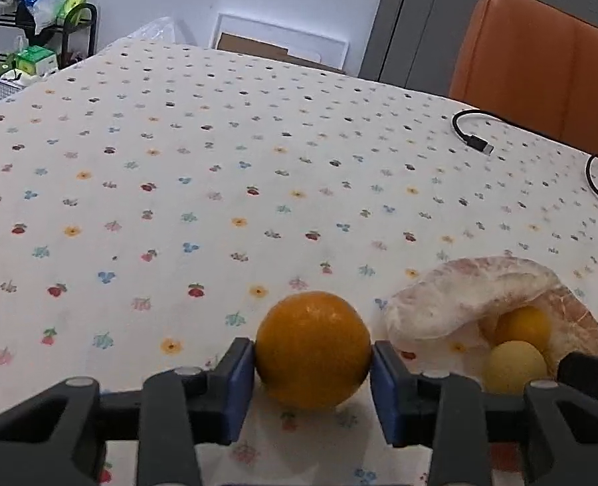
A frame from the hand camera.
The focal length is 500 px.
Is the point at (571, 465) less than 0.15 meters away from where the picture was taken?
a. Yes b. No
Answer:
a
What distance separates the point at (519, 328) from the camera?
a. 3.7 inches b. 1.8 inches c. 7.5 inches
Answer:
c
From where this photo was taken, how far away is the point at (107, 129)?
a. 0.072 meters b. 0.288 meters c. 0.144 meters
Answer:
b
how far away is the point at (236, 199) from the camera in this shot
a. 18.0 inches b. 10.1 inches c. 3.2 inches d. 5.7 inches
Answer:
b
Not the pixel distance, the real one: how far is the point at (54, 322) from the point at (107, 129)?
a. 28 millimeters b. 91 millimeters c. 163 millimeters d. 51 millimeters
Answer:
c
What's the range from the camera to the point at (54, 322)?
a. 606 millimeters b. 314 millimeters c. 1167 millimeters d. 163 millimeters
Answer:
d
